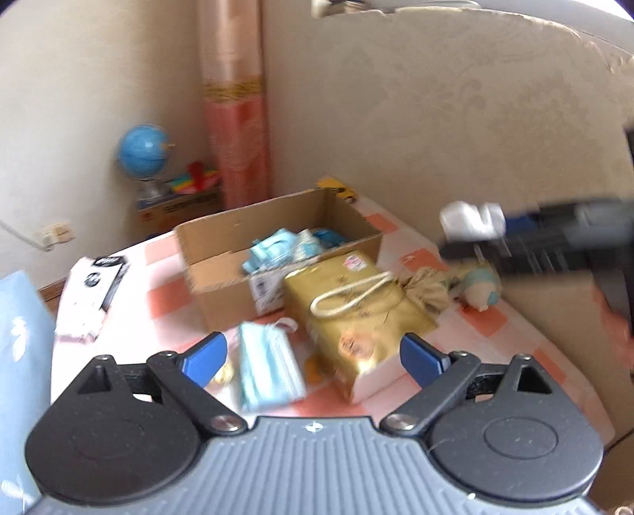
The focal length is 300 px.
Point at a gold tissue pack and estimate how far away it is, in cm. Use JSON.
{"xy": [357, 342], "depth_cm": 23.3}
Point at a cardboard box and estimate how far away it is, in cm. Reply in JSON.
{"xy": [216, 244], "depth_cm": 39.2}
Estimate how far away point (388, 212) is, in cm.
51.1
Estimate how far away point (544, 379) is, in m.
0.07
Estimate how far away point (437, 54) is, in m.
0.30
